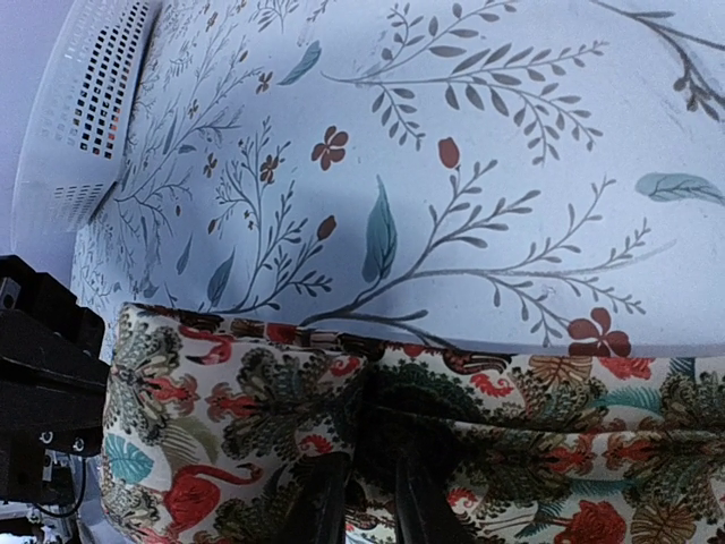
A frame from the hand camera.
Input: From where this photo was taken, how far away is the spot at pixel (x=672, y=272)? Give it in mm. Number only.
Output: 65
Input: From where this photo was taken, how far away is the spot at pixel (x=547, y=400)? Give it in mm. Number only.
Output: 76
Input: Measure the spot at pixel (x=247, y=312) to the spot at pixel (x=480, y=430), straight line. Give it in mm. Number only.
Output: 107
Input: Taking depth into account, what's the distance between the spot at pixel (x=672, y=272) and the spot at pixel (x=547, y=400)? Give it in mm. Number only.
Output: 40
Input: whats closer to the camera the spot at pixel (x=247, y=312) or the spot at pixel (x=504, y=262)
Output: spot at pixel (x=504, y=262)
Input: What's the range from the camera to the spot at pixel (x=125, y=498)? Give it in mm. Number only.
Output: 67
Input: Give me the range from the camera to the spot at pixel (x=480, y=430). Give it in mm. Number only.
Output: 84
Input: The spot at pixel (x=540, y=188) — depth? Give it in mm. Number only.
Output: 86
